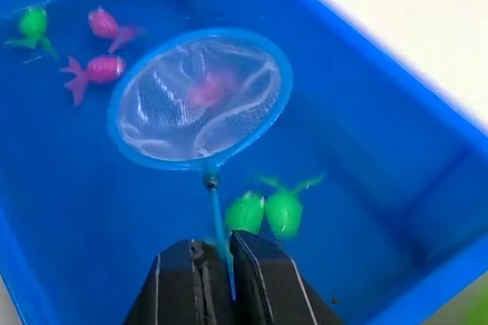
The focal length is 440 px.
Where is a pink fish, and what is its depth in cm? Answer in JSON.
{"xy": [104, 69], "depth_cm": 26.5}
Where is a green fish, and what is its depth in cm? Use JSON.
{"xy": [35, 20], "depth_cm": 28.7}
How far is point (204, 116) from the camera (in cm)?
17.8
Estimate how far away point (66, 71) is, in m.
0.277
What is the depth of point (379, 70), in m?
0.195
